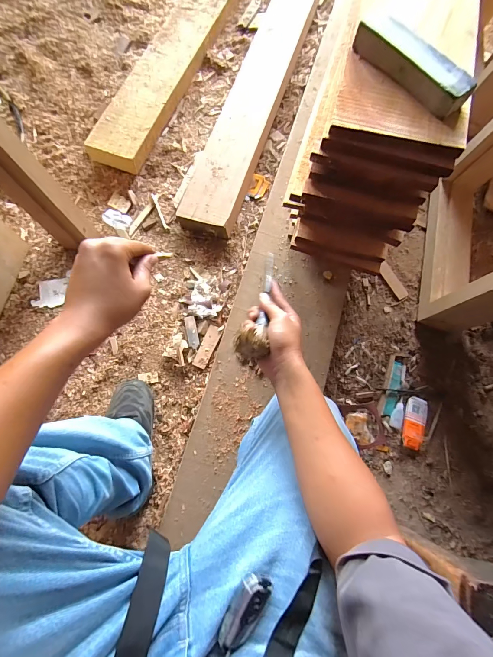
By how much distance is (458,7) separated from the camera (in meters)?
0.529

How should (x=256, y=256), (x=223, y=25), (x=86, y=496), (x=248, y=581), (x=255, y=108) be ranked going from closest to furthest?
(x=248, y=581) → (x=86, y=496) → (x=256, y=256) → (x=255, y=108) → (x=223, y=25)

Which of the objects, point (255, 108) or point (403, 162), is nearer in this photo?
point (403, 162)

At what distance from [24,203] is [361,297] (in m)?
0.864

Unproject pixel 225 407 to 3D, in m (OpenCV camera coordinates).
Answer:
(-0.050, 0.187, 0.735)

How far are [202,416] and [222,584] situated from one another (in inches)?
15.16

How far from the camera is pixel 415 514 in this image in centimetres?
73.6

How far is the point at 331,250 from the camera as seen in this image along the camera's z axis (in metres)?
0.687

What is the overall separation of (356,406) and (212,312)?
1.444 feet

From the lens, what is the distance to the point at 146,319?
0.821m

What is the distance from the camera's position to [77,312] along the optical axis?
12.00 inches

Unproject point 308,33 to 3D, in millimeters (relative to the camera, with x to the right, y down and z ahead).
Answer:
(228, -1083, 1143)

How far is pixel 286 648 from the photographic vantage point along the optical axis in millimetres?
342

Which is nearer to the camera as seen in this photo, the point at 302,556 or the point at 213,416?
the point at 302,556

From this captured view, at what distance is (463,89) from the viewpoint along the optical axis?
1.436 feet

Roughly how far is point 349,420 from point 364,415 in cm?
4.1

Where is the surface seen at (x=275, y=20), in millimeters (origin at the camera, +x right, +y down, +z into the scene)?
(100, -1063, 1076)

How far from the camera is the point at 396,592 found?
0.268 m

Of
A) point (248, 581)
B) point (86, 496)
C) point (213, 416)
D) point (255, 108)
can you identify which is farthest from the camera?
point (255, 108)

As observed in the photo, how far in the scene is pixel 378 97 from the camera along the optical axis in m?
0.479

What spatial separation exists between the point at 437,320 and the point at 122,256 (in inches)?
30.85

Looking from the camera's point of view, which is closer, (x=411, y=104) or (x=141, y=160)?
(x=411, y=104)

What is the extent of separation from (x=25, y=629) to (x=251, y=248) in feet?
2.587
